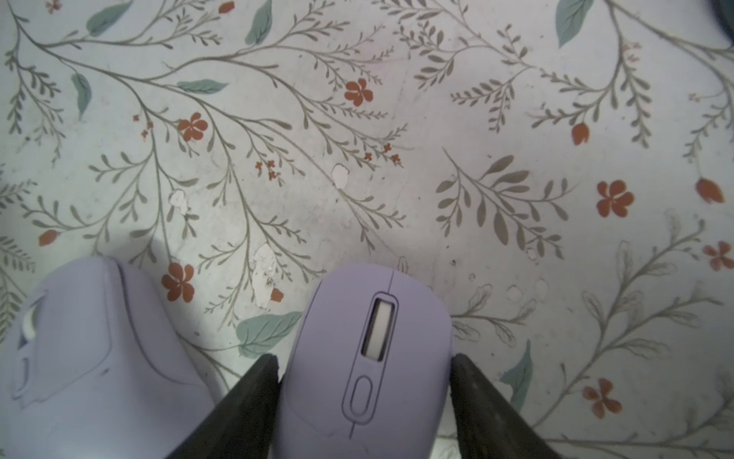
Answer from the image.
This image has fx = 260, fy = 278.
Input: Distance of the lilac mouse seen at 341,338 from the gripper fingertips?
1: 48mm
2: 24mm
Output: 2
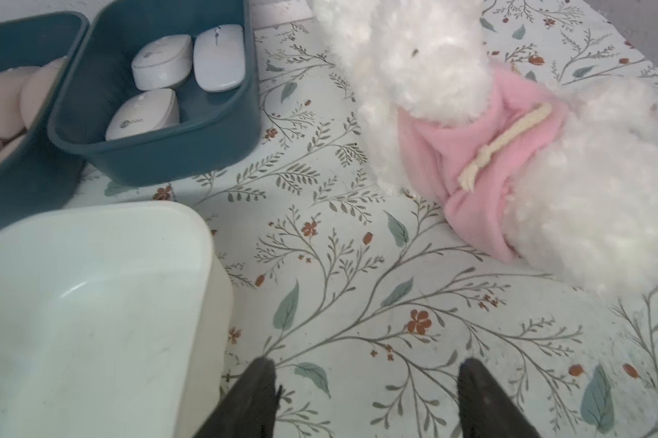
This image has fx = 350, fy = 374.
Input: Distance of the white tray seen at 34,334 from the gripper fingertips?
1: 78mm
2: 151mm
3: 290mm
4: 41mm
Output: 3
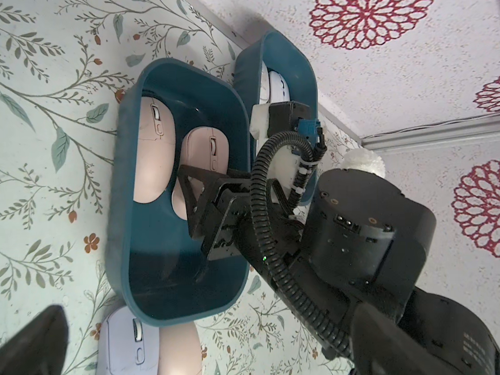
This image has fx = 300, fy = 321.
Input: Distance of the resting peach mouse seen at 153,150 from the gripper fingertips?
1: 138mm
2: 390mm
3: 232mm
Output: 3
